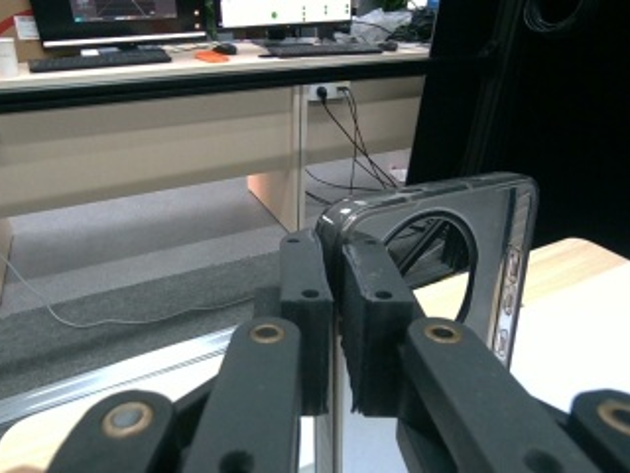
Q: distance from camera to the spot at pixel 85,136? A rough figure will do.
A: 136 cm, roughly.
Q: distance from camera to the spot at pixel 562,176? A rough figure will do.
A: 128 cm, roughly.
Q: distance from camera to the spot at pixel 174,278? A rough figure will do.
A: 167 cm, roughly.
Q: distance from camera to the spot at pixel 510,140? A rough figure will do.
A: 141 cm, roughly.
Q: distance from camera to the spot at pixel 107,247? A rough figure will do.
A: 186 cm, roughly.
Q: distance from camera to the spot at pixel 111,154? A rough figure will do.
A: 143 cm, roughly.
